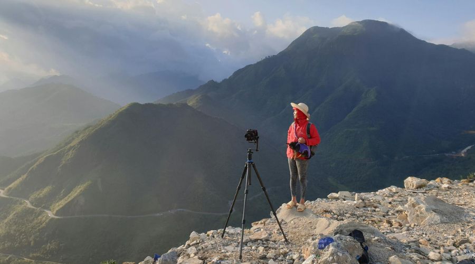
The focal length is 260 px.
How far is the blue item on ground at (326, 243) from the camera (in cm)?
524.6
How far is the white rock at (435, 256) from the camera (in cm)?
570.7
